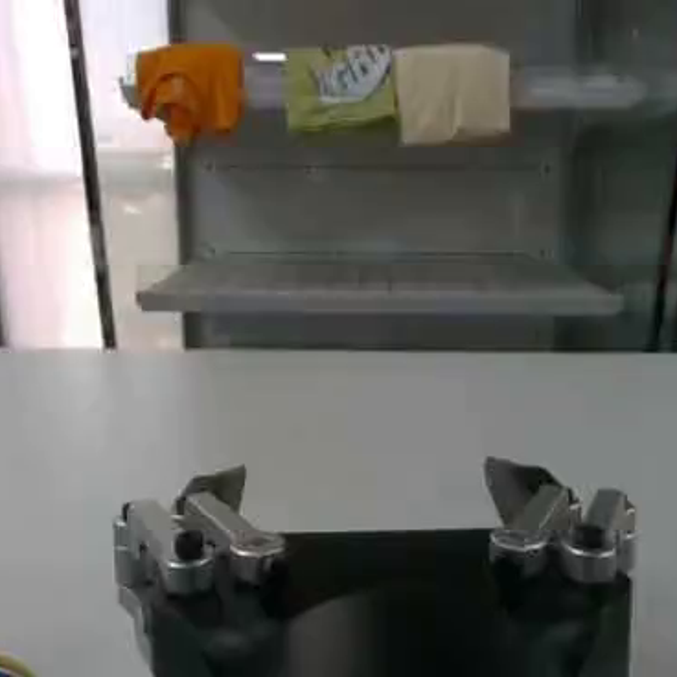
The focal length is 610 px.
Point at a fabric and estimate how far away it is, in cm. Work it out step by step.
Pixel: (451, 76)
Edges: (399, 97), (509, 90)
Size in pixels = √((509 − 399)² + (97 − 90)²) = 110 px
Physical size ≈ 18.5 cm
Depth = focal length × physical size ÷ size in pixels = 610 × 18.5 ÷ 110 = 102.6 cm
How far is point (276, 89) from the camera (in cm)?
105.1
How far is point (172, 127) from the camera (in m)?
1.05
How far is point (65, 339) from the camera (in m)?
1.82
